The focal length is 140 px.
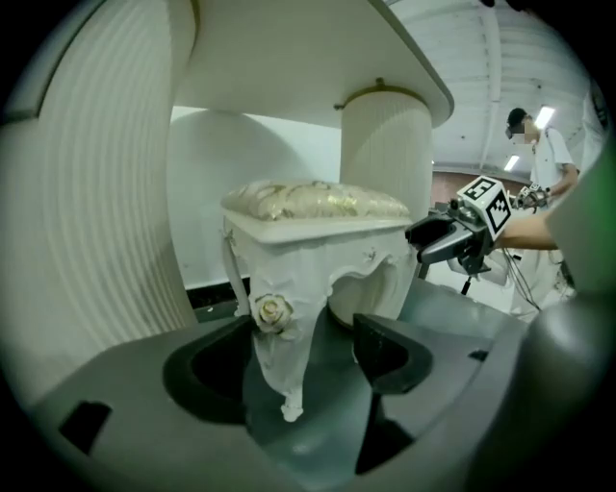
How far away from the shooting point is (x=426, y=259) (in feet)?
0.591

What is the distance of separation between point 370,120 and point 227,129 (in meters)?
0.466

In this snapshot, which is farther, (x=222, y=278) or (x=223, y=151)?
(x=222, y=278)

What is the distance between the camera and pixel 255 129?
0.450 m

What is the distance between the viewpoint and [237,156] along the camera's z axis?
449 millimetres

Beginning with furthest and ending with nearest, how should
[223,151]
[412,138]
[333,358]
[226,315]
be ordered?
1. [226,315]
2. [223,151]
3. [333,358]
4. [412,138]

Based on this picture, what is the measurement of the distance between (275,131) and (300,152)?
14.2cm

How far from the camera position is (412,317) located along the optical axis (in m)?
0.475

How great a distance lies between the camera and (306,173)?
0.631 meters

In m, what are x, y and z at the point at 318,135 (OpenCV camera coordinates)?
(0.051, -0.527, 0.602)

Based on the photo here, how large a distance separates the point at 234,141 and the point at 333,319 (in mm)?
742

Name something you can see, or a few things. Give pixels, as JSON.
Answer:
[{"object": "rose carving", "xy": [271, 310]}]

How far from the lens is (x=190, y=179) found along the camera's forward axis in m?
0.384

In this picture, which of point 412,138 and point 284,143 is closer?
point 412,138

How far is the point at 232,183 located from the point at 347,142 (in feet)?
1.339

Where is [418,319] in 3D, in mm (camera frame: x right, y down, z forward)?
(441, 298, 460)

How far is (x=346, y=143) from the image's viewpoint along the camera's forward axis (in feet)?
1.133

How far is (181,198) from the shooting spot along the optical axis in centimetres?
38.6
